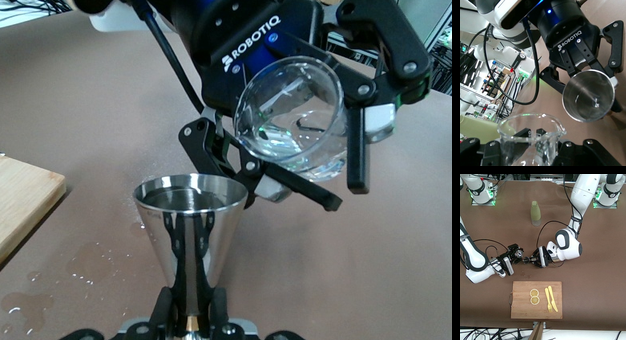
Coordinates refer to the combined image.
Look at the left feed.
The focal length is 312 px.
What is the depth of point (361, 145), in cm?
15.2
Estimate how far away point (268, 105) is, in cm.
17.2
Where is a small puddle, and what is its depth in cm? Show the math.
Pixel: (30, 301)
Edges: (26, 332), (27, 294)
Size in pixels = √((27 - 26)² + (332 - 294)²) = 38 px
True size ≈ 2.5 cm
Depth = focal length × true size / size in pixels = 312 × 2.5 / 38 = 20.5 cm
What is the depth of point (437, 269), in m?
0.349
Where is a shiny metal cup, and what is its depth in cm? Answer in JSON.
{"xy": [190, 221], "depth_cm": 10.9}
